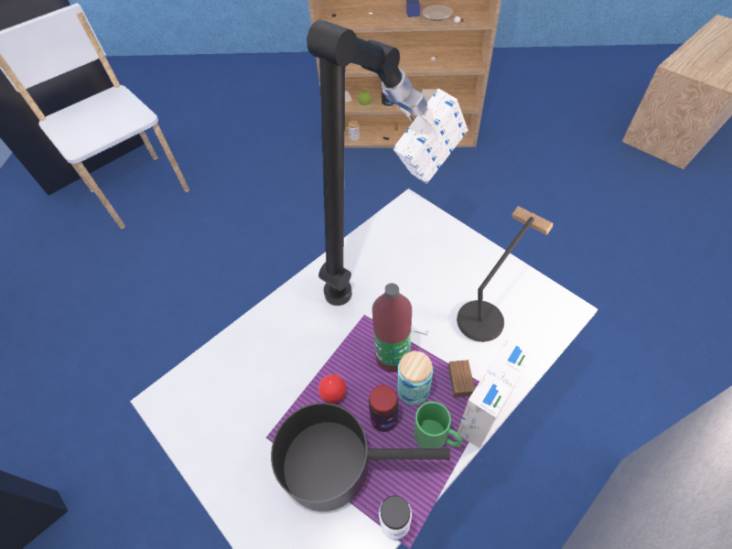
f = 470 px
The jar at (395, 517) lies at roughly eighty-six centimetres from the camera.
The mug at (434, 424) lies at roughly one hundred nine centimetres from the camera.
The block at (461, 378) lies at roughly one hundred twelve centimetres from the camera.
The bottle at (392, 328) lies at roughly ninety-nine centimetres from the camera.
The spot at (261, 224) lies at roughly two hundred thirty-eight centimetres from the camera.
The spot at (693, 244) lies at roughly two hundred sixteen centimetres from the camera.
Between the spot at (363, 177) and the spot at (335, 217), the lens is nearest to the spot at (335, 217).
